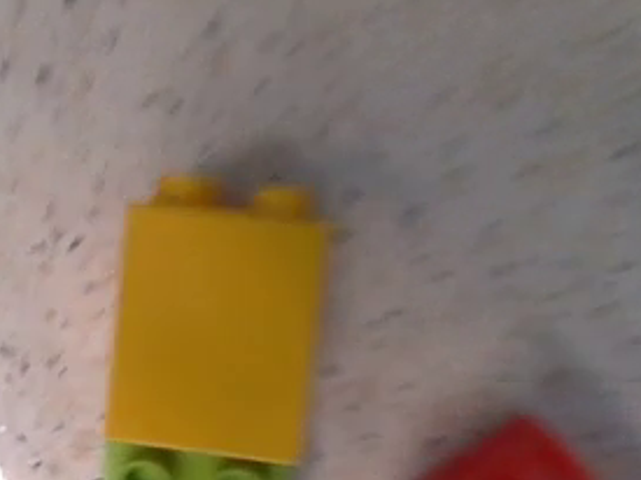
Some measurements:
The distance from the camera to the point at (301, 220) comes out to 142 mm.
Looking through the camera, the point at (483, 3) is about 171 mm away.
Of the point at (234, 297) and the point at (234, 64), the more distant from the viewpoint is the point at (234, 64).
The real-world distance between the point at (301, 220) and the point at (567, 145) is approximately 58 mm.
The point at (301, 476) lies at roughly 173 mm from the camera.
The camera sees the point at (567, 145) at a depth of 172 mm.
